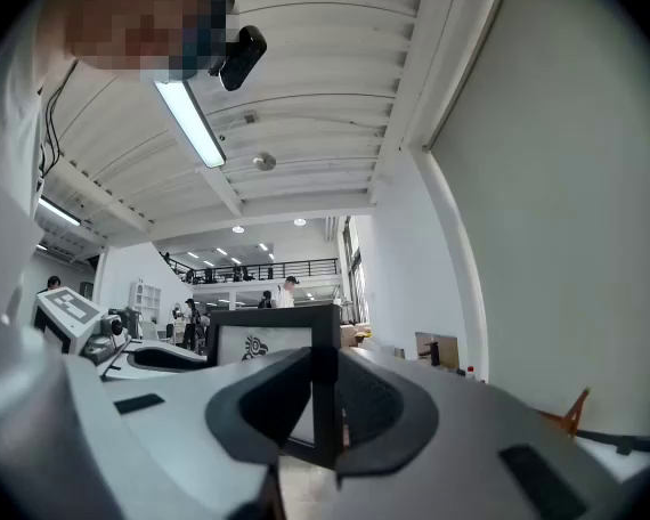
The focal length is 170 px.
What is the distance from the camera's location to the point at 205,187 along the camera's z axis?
201.2 cm

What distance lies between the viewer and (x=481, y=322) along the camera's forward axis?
34.82 inches

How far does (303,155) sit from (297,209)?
790 millimetres

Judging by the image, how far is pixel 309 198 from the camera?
247.2 cm

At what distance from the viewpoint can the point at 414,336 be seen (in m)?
1.56

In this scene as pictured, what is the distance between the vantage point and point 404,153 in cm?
147.8

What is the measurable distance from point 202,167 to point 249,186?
2.425 ft

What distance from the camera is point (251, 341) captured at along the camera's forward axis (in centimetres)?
12.8

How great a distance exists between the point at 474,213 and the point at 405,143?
3.159ft

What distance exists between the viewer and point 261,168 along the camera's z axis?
1.43m

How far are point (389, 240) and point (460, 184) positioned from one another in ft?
3.73

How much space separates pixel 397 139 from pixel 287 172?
1.33 m

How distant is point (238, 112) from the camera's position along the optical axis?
120.1 centimetres

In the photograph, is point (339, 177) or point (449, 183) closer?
point (449, 183)

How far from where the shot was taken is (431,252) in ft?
4.16

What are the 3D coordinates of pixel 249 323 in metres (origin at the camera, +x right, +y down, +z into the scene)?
(-0.063, 0.053, 0.132)

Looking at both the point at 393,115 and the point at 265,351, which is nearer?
the point at 265,351

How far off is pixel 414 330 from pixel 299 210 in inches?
82.90

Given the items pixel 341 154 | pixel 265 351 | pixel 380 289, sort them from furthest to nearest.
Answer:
1. pixel 380 289
2. pixel 341 154
3. pixel 265 351

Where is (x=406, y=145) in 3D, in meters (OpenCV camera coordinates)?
(0.790, -1.118, 1.412)

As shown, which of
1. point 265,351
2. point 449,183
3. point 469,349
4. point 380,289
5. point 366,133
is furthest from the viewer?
point 380,289

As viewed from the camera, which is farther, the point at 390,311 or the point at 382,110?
the point at 390,311

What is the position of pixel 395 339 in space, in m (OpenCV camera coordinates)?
(0.934, 1.053, 2.077)
